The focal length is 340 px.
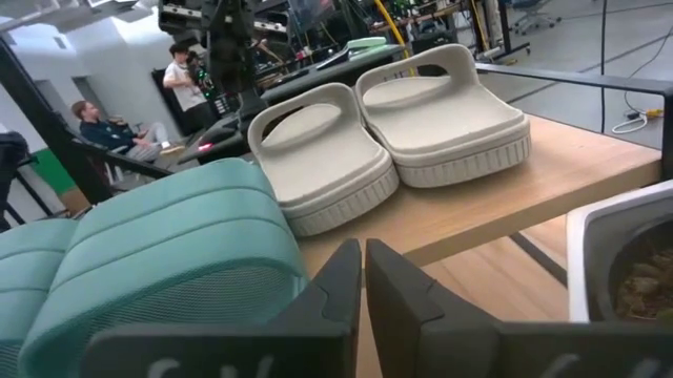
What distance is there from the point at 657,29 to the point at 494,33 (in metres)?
1.72

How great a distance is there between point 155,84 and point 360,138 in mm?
5210

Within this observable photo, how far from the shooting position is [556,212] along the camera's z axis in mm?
163

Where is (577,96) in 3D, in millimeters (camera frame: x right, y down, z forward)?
(1981, -772, 2736)

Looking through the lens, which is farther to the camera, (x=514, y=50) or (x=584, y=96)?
(x=514, y=50)

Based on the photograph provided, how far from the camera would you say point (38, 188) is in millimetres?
4860

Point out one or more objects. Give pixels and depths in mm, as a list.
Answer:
- teal strap [158,252]: 127 mm
- teal slide [200,236]: 131 mm

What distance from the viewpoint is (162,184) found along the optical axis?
0.17 meters

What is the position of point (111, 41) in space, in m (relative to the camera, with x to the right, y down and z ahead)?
(-2.852, -1.920, 4.317)

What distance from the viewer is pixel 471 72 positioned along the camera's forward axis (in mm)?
269

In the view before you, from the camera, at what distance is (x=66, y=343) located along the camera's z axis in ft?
0.36

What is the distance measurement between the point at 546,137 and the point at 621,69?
3.61 m

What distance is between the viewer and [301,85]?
102.4 cm

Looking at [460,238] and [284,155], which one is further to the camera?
[284,155]

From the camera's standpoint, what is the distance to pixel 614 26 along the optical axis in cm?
393.8

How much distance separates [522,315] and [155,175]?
694mm

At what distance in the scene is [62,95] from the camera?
13.840 ft
